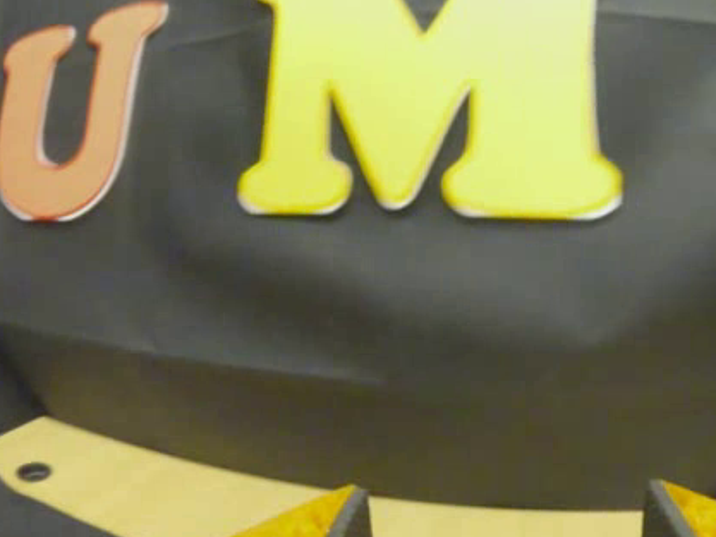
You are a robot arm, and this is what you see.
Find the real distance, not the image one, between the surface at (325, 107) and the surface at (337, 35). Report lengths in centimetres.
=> Close to 8.4 cm.
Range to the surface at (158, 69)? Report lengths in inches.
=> Around 22.8 in.
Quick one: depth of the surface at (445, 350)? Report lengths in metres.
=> Close to 0.502 m.
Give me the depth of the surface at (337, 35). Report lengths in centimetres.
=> Depth: 49.7 cm.
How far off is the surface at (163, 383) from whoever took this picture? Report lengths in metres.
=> 0.633 m.
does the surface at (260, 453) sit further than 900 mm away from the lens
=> no
